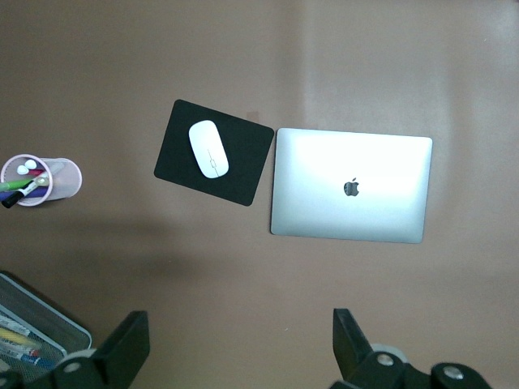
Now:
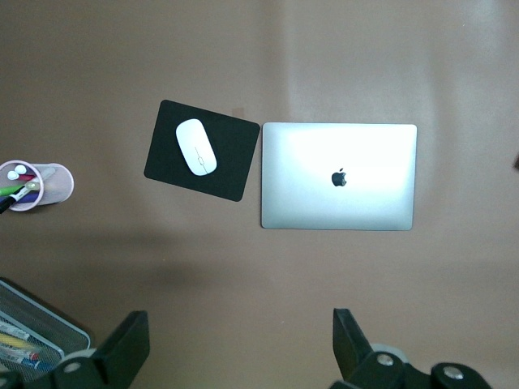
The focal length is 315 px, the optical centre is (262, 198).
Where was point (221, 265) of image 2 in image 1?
[228, 269]
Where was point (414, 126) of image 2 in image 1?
[430, 139]
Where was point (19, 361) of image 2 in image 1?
[19, 357]
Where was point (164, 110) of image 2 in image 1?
[177, 110]
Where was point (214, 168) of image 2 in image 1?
[226, 171]
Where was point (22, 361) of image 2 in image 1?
[21, 357]
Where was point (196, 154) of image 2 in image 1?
[208, 156]
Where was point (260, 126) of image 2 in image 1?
[275, 131]
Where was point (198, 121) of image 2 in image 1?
[211, 122]
